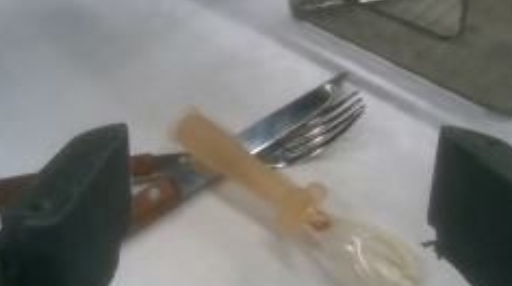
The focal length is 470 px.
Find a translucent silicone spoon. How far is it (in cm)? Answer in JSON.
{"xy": [372, 265], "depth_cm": 18.2}
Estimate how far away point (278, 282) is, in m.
0.187
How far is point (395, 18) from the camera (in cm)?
23.6
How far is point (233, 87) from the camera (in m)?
0.269
